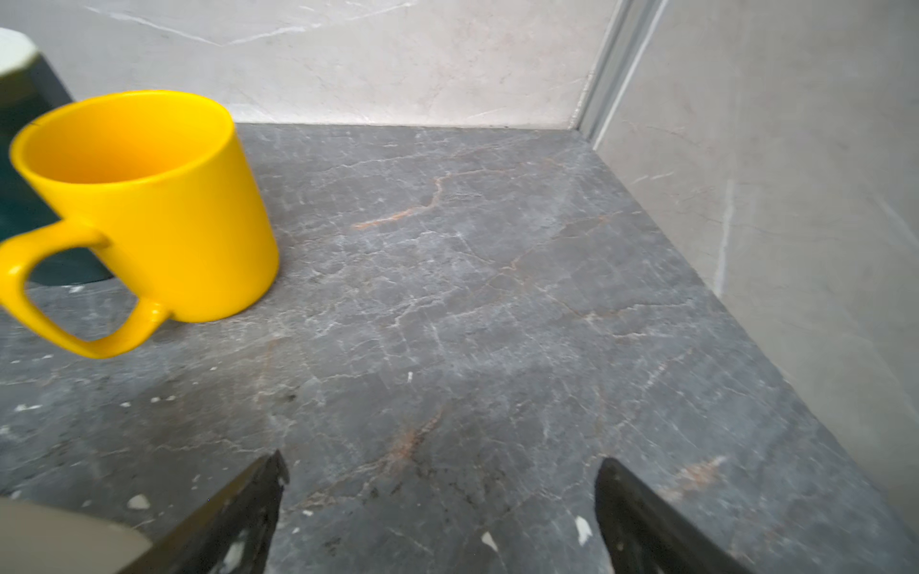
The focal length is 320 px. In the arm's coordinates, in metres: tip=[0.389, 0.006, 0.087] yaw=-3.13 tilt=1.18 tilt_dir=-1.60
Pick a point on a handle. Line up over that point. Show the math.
Handle: pixel (151, 317)
Where the gripper would land: (418, 516)
Offset right in the picture ≈ -0.149 m
Offset up in the picture ≈ 0.080 m
Picture right, in the arm's axes = (cos(yaw), sin(yaw)) = (cos(-3.13), sin(-3.13)) = (-1.000, -0.012)
Picture up, in the arm's axes = (-sin(yaw), cos(yaw)) = (0.012, -1.000)
Move = offset right × picture right + offset up × picture up = -0.149 × (-1.000, -0.012) + 0.080 × (0.012, -1.000) = (0.150, -0.078) m
New position = tip + move = (0.389, 0.006) + (0.150, -0.078) = (0.539, -0.072) m
Length of the move = √(0.150² + (-0.078)²) = 0.169 m
Lined up to begin with (within 0.02 m)? 0.169 ≥ 0.02, so no
